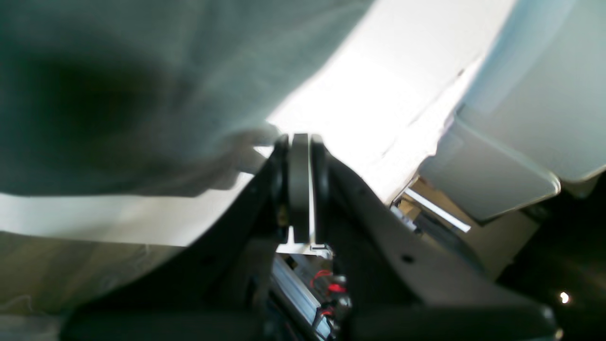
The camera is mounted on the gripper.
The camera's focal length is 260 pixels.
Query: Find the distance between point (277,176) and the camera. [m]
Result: 0.092
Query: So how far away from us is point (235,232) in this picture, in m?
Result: 0.068
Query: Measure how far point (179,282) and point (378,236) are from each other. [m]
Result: 0.046
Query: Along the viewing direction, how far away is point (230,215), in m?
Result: 0.074
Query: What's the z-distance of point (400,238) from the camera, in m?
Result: 0.064
